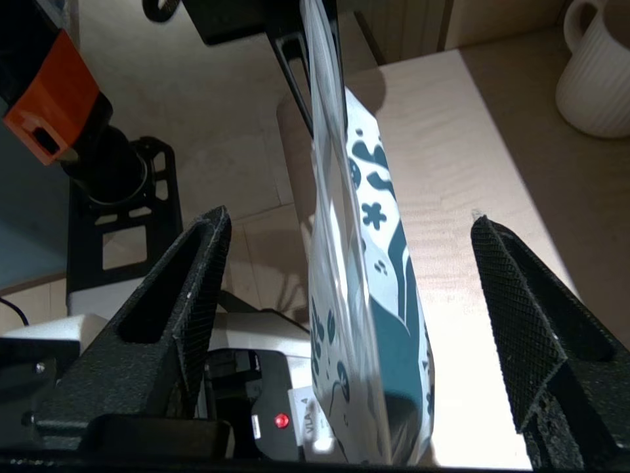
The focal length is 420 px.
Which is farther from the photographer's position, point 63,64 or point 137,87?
point 137,87

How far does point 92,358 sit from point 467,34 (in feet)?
1.55

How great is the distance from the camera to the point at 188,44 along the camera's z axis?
63.41 inches

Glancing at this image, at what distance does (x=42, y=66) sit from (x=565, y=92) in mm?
482

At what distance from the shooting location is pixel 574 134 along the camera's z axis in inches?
15.50

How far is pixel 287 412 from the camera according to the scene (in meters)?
0.79

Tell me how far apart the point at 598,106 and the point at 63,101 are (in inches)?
19.62

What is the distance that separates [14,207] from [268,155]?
0.69 metres

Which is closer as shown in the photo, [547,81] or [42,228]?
[547,81]

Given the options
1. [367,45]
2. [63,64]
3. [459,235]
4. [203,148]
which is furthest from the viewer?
[367,45]

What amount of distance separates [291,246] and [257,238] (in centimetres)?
10.5

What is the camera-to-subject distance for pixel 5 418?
0.24 metres

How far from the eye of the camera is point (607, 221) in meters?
0.36

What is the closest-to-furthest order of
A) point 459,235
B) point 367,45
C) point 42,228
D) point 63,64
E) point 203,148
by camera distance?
point 459,235 < point 63,64 < point 42,228 < point 203,148 < point 367,45

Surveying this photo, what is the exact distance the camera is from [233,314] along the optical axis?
2.934ft

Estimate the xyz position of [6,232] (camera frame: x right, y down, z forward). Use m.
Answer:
(-0.746, -0.009, 1.017)

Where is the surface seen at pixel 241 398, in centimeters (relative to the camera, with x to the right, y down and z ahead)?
(-14.7, 32.2, 84.2)

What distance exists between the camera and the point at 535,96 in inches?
16.34

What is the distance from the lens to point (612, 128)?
37.2cm

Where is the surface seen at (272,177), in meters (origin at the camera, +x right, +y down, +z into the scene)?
(-0.132, -0.184, 1.307)

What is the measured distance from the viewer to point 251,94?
4.804 feet

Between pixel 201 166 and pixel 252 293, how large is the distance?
48.3 cm

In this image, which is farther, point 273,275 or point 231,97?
point 231,97
